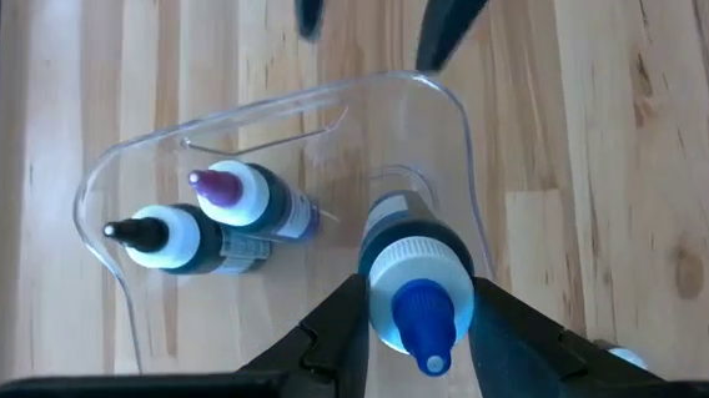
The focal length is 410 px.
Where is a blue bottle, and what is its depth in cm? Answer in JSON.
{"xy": [415, 261], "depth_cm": 9.7}
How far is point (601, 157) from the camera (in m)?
0.26
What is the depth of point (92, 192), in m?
0.28
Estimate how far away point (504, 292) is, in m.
0.10
